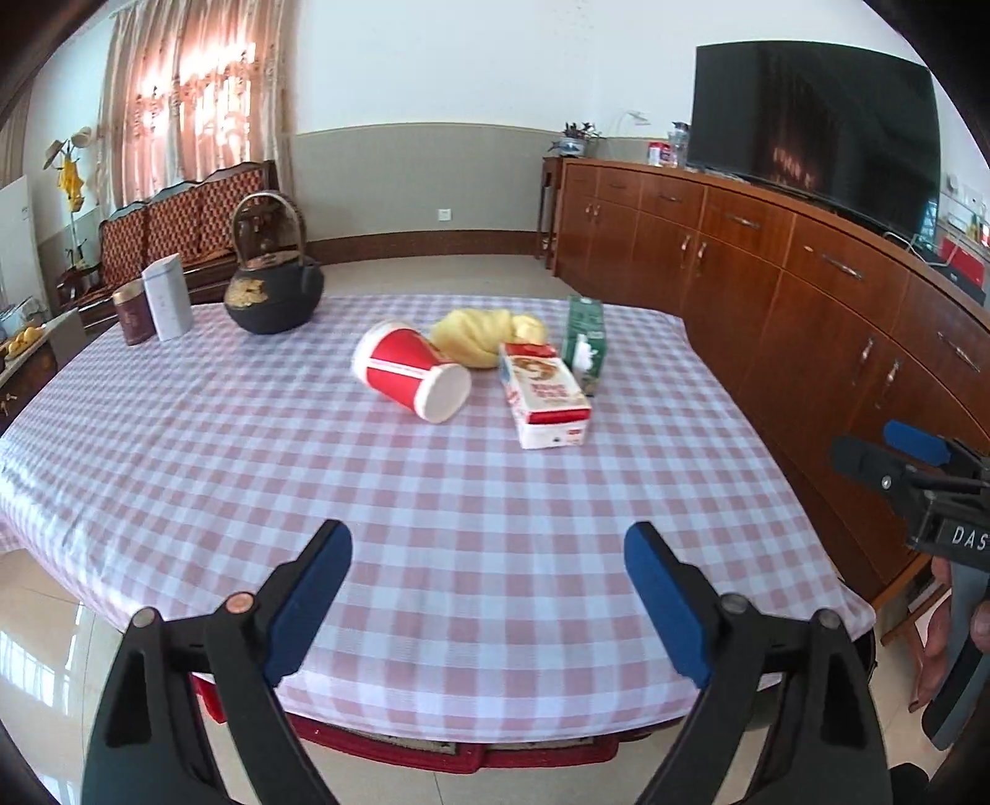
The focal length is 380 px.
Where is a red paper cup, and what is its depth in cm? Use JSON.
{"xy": [396, 361], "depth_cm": 28.8}
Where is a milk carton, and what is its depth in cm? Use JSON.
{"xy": [551, 412], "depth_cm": 26.8}
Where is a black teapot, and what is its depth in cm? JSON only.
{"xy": [273, 291], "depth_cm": 39.8}
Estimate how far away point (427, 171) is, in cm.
210.4
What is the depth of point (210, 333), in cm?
45.8
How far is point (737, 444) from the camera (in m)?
0.296
